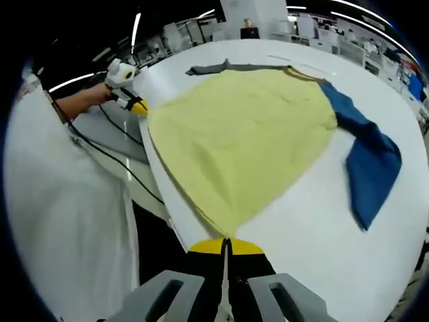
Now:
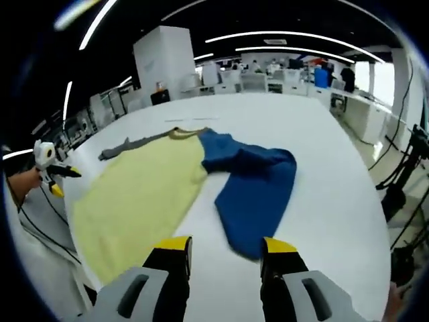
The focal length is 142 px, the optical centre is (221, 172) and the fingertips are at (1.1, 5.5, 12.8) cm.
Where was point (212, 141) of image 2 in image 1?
[334, 96]
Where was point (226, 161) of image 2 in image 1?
[357, 125]
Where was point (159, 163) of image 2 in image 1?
[280, 93]
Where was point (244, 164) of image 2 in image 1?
[372, 137]
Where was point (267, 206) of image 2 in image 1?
[380, 185]
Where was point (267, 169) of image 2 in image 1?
[383, 152]
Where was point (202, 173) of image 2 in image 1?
[334, 123]
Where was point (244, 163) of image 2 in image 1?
[372, 137]
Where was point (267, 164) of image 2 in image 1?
[384, 148]
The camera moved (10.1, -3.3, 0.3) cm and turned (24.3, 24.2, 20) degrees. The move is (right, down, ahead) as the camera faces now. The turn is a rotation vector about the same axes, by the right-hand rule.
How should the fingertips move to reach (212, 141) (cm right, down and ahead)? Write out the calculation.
Match in image 1: (334, 96)
Lens distortion: too large to triangulate
Estimated depth ≈ 32.9 cm
Right of the camera ≈ -2.3 cm
Down from the camera ≈ -7.3 cm
From the fingertips = (right, down, depth) − fingertips = (-2.3, -7.3, 32.9) − (1.1, 5.5, 12.8) = (-3.4, -12.8, 20.1) cm
Would the fingertips close on that exact spot? no
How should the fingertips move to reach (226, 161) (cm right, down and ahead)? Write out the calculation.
Match in image 1: (357, 125)
Lens distortion: too large to triangulate
Estimated depth ≈ 23.9 cm
Right of the camera = (x − centre x) × depth ÷ focal length = (226 − 221) × 23.9 ÷ 142 = 0.8 cm
Down from the camera = (y − centre y) × depth ÷ focal length = (161 − 172) × 23.9 ÷ 142 = -1.9 cm
From the fingertips = (right, down, depth) − fingertips = (0.8, -1.9, 23.9) − (1.1, 5.5, 12.8) = (-0.3, -7.4, 11.1) cm
Would the fingertips close on that exact spot? no
